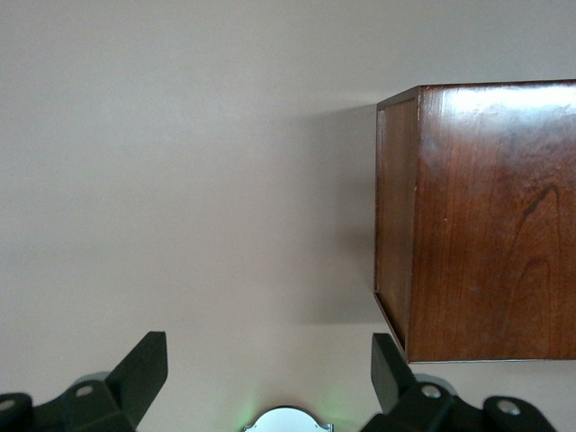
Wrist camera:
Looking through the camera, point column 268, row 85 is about 58.2 cm away.
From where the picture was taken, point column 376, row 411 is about 71.7 cm away.
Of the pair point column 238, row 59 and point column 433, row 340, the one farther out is point column 238, row 59.
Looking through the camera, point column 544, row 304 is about 43.1 cm away.
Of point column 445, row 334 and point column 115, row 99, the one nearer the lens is point column 445, row 334.
